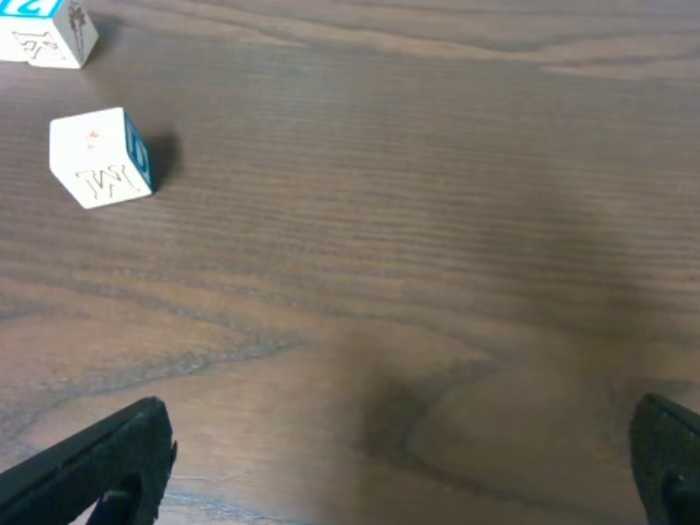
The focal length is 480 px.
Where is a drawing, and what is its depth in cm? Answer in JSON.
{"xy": [37, 43], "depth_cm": 24.6}
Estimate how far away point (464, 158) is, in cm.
24.0
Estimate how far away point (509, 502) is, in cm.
16.5
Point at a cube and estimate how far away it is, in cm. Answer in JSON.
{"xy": [98, 153], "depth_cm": 19.6}
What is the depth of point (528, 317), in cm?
19.9
